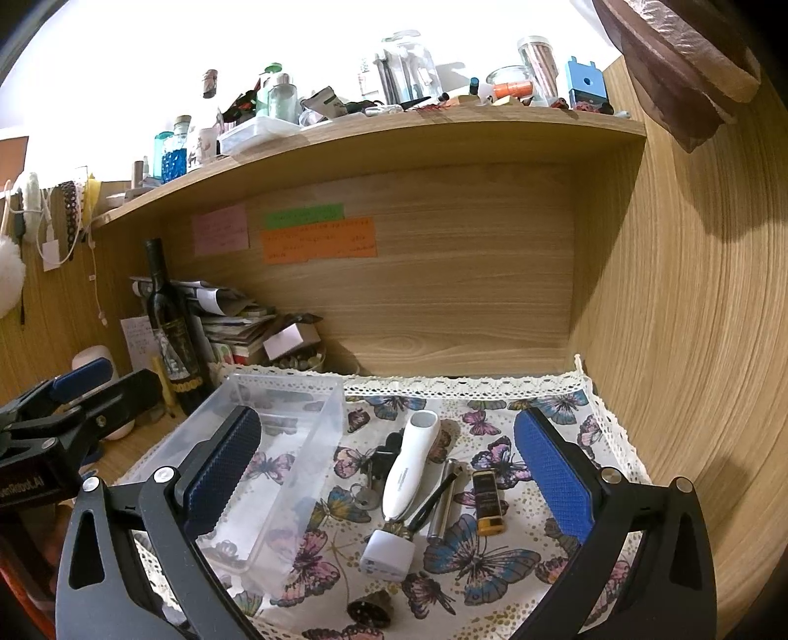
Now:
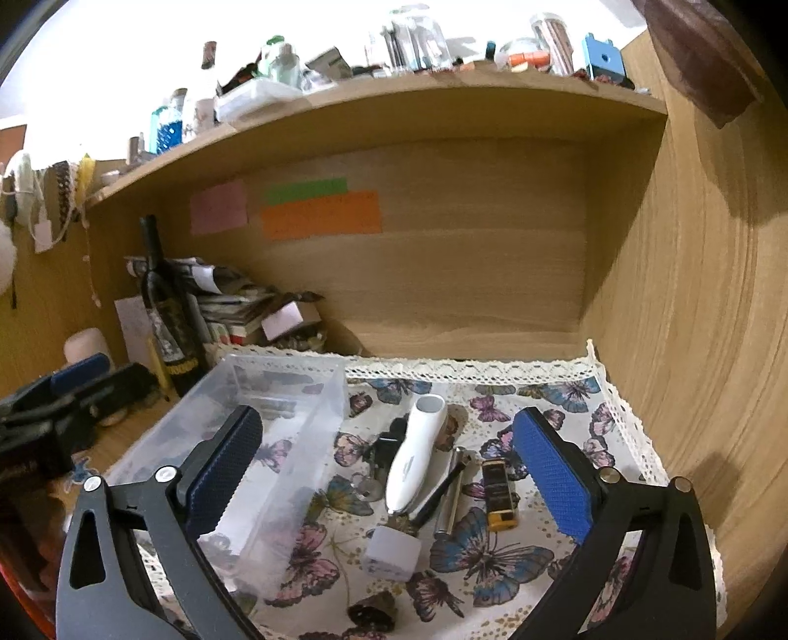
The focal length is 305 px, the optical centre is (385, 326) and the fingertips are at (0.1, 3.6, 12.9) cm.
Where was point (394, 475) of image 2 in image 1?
[390, 485]
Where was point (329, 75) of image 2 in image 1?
[324, 112]
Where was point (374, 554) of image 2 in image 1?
[372, 555]
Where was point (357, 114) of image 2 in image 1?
[351, 148]
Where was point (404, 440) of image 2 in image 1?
[399, 453]
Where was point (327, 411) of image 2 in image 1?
[327, 427]
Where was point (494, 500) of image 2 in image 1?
[483, 507]
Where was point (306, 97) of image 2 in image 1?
[303, 133]
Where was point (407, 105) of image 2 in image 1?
[397, 139]
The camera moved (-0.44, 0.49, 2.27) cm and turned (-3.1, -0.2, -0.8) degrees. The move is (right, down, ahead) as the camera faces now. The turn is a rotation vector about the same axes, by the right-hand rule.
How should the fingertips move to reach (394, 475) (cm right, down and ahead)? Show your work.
Same point in image 1: (390, 485)
Lens distortion: too large to triangulate
Estimated depth ≈ 24.8 cm
Right of the camera ≈ 0.7 cm
Down from the camera ≈ 13.2 cm
Offset = (right, down, depth) − fingertips = (0.7, 13.2, 24.8) − (0.1, 3.6, 12.9) = (0.6, 9.6, 11.9) cm
Between the fingers? no
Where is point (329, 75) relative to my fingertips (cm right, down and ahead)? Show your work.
Same point in image 1: (324, 112)
Lens distortion: too large to triangulate
Estimated depth ≈ 17.9 cm
Right of the camera ≈ -4.5 cm
Down from the camera ≈ -20.2 cm
Offset = (right, down, depth) − fingertips = (-4.5, -20.2, 17.9) − (0.1, 3.6, 12.9) = (-4.6, -23.8, 5.0) cm
Between the fingers? no
